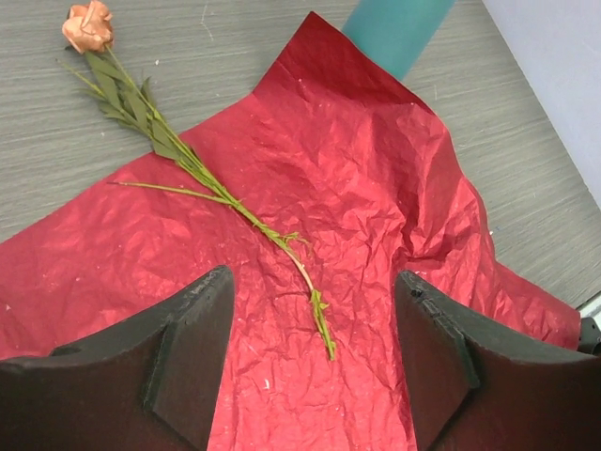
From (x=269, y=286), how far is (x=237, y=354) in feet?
0.248

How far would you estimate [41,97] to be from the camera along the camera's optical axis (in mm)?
414

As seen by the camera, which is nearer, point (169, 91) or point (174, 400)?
point (174, 400)

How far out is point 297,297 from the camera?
434 mm

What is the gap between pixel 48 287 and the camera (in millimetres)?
360

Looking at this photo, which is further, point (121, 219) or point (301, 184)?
point (301, 184)

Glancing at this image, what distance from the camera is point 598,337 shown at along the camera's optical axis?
53.5 centimetres

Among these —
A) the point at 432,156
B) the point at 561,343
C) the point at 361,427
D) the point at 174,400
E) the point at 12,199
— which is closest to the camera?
the point at 174,400

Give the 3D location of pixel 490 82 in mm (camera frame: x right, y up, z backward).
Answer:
(329, 248, -685)

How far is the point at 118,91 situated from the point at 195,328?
40.1cm

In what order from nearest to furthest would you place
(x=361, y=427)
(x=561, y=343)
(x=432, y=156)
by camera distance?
1. (x=361, y=427)
2. (x=432, y=156)
3. (x=561, y=343)

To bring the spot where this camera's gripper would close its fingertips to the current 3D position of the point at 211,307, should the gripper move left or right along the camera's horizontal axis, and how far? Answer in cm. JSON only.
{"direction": "left", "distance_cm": 3.0}

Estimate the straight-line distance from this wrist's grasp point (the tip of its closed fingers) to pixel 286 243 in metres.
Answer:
0.299

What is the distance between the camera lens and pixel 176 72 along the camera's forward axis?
47.6 cm

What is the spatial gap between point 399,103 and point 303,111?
112 millimetres

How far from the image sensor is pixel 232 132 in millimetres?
473

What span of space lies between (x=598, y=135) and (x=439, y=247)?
0.423 m

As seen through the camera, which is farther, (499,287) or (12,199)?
(499,287)

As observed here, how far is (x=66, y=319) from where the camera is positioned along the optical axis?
0.355 meters

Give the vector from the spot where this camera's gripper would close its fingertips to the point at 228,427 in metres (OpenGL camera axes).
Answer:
(-0.070, -0.167, -0.224)

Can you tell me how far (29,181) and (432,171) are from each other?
0.413m

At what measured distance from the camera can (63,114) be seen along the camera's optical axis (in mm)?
416

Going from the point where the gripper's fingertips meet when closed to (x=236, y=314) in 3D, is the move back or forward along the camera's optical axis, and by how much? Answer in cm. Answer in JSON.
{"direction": "forward", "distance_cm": 25.9}

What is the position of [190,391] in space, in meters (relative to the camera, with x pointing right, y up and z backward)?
(-0.026, -0.040, -0.098)

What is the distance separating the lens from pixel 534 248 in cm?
59.0

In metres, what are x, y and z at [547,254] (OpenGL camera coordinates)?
(0.374, -0.043, -0.594)

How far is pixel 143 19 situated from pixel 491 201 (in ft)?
1.719
